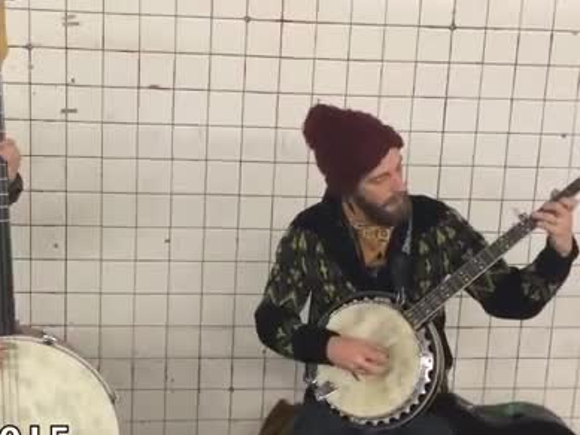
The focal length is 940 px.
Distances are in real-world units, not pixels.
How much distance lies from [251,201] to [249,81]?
0.35 meters

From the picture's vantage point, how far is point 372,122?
2288 millimetres

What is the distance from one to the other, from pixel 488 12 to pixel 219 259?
1057mm

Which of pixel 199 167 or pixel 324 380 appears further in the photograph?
pixel 199 167

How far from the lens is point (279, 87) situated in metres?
2.70

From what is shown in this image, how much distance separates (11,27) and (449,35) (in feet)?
4.06

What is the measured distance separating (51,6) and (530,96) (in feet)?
4.62

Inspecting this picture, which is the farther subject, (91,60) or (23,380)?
(91,60)

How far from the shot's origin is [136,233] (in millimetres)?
2713

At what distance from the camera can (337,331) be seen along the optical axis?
7.49 ft

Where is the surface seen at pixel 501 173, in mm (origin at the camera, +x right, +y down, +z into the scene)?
(631, -131, 2879)

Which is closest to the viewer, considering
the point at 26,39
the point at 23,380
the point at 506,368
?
the point at 23,380

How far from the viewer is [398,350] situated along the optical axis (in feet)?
7.38

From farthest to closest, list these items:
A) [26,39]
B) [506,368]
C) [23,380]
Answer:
[506,368] → [26,39] → [23,380]

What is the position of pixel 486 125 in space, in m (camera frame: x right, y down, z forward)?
(0.58, -0.27, 2.84)

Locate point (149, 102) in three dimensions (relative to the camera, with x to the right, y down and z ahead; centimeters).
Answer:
(-39, -33, 264)

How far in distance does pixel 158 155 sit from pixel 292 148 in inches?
15.3

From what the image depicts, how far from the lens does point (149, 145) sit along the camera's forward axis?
8.76ft

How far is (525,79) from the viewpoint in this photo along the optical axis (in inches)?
112

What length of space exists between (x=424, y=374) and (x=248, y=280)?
75 centimetres

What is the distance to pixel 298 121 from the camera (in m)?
2.74

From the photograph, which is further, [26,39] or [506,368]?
[506,368]

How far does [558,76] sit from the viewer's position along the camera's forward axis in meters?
2.85
